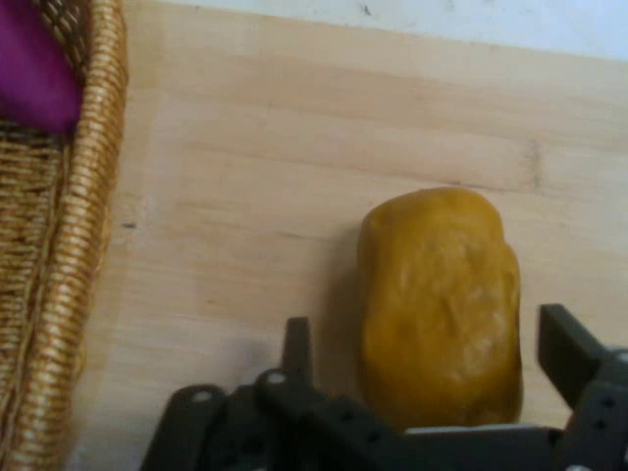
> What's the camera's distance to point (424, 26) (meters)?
In camera coordinates, point (424, 26) has a depth of 0.279 m.
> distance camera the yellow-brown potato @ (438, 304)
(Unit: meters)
The yellow-brown potato @ (438, 304) lies at roughly 0.172 m from the camera.
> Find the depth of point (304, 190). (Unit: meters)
The camera is separated from point (304, 190) by 0.245 m.
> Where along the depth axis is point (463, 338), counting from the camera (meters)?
Along the camera's viewing axis, point (463, 338) is 0.167 m out.
